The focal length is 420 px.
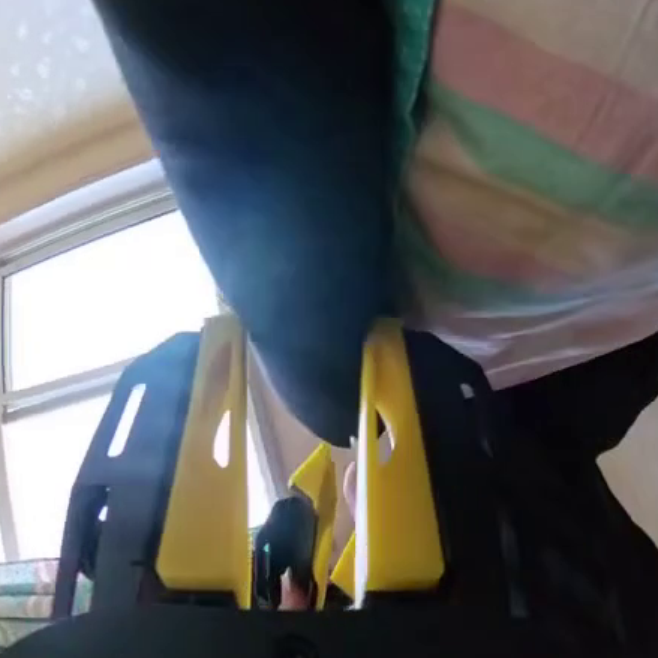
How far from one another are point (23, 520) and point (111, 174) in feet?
5.866

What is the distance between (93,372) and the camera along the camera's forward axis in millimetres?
1745

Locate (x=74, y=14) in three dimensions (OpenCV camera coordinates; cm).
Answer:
(-103.7, -133.2, 125.1)

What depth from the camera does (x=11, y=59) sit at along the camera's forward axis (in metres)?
1.291

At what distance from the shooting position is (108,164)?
186.0 centimetres

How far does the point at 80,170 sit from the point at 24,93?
50.2 cm

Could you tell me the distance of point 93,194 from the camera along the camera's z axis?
1913 millimetres

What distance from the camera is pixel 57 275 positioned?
6.452 ft

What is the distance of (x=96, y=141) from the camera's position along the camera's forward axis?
1893 mm

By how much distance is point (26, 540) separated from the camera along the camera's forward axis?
1537 mm

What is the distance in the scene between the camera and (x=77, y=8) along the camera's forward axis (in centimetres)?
123.3

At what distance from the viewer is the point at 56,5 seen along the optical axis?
1.176 metres

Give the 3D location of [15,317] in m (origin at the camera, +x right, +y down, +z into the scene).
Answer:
(-1.725, -0.070, 1.912)

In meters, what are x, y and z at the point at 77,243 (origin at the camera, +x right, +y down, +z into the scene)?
(-1.365, -0.472, 1.996)
